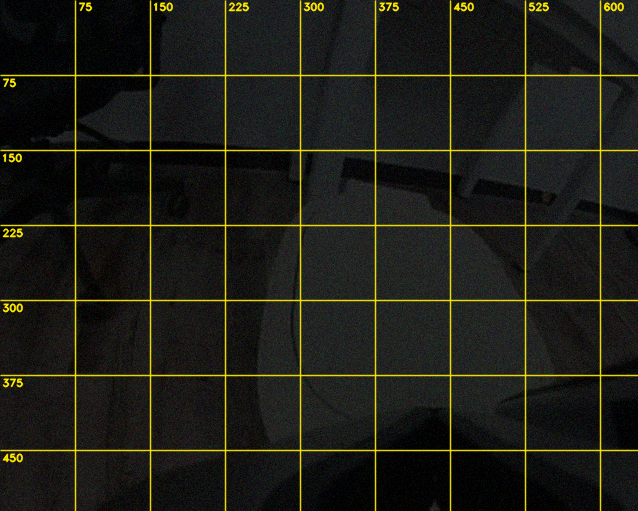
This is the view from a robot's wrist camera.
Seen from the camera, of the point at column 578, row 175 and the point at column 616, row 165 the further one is the point at column 616, row 165.
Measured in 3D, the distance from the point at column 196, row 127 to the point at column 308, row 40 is 46.1 cm.
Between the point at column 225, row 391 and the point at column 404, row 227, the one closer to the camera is the point at column 404, row 227.
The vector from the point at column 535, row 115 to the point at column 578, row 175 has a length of 60.1 cm.
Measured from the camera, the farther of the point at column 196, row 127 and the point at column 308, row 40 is the point at column 196, row 127.
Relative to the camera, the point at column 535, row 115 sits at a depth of 110.1 cm.
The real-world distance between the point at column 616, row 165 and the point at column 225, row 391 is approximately 224.4 cm.
